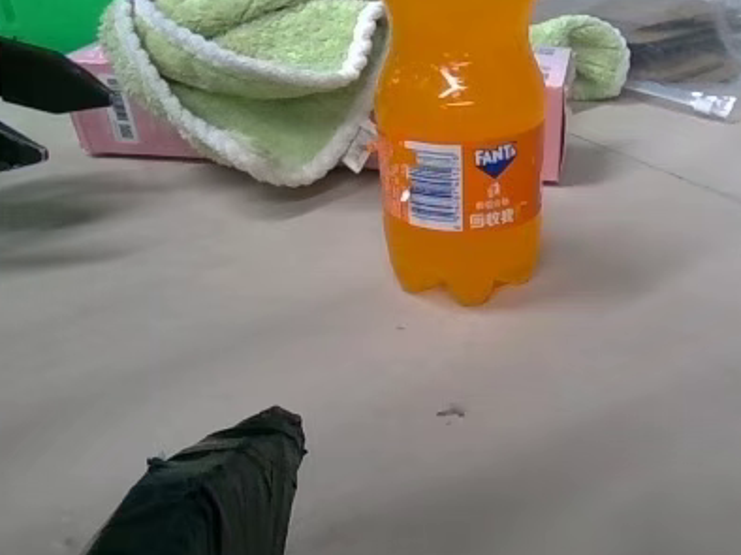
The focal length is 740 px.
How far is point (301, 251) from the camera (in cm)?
30.7
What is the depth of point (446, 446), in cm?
21.0
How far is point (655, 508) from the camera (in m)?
0.187
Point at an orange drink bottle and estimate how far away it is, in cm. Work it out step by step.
Pixel: (459, 104)
Endpoints: (377, 117), (544, 117)
Span in the image = 544 − 377 = 167 px
Actual span ≈ 5.7 cm
Distance from the camera = focal length × actual span / span in the image = 740 × 5.7 / 167 = 25.3 cm
